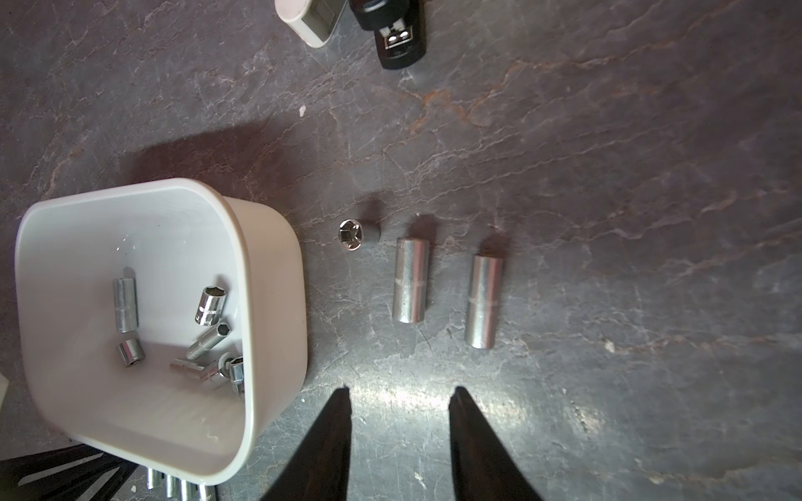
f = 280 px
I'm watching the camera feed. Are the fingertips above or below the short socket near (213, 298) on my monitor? Below
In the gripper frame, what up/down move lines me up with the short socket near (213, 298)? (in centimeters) Down: 4.8cm
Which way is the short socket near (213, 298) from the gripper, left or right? Left
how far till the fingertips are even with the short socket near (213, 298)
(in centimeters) 12.2cm
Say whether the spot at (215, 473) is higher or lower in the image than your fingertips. Lower
